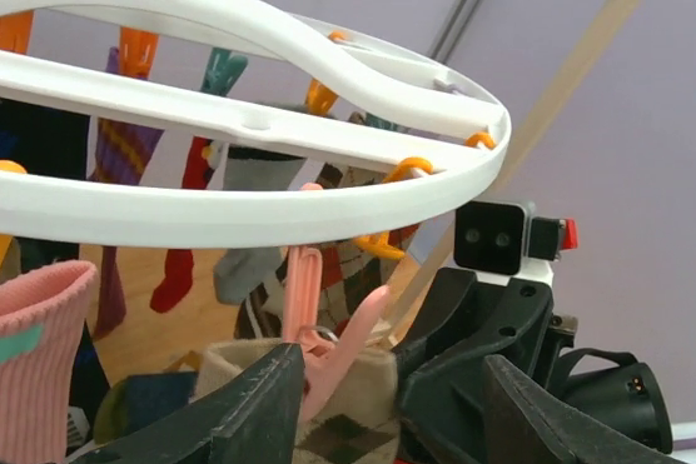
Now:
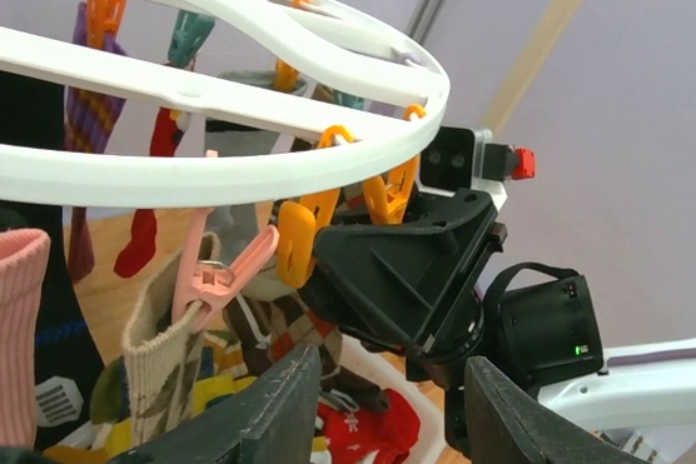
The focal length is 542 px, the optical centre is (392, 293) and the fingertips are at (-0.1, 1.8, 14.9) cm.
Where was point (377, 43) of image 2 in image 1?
[422, 75]
